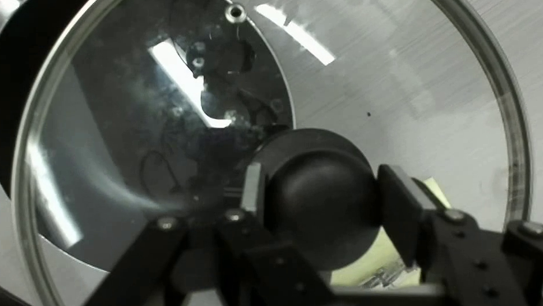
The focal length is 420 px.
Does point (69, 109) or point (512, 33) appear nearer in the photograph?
point (69, 109)

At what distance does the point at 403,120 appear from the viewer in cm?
41.6

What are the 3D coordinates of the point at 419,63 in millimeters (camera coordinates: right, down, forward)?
(135, -83, 399)

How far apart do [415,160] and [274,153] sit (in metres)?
0.290

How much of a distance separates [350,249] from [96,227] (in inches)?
4.82

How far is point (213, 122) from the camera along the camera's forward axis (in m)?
0.208

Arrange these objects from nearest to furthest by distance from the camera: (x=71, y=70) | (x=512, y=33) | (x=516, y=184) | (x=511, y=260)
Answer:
(x=511, y=260) → (x=71, y=70) → (x=516, y=184) → (x=512, y=33)

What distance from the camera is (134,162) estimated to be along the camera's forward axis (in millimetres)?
203

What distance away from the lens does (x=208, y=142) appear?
0.208m

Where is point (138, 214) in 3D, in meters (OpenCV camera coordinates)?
(-0.066, 0.030, 0.206)

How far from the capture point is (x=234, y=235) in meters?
0.116

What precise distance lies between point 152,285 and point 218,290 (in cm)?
3.1

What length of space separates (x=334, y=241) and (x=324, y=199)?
16 mm

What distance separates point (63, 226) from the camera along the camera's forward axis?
0.657 ft

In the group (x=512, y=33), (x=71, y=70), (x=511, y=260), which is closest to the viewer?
(x=511, y=260)

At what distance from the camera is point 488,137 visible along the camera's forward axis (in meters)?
0.416

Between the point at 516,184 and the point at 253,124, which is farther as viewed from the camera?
the point at 516,184

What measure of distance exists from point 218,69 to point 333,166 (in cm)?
8.2

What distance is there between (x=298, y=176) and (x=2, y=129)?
0.291 meters

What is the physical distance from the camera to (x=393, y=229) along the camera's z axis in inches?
6.33

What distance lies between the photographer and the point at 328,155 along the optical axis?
6.39 inches

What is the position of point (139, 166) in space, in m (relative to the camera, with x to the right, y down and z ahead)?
(-0.065, 0.007, 0.204)

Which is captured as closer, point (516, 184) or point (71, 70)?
point (71, 70)
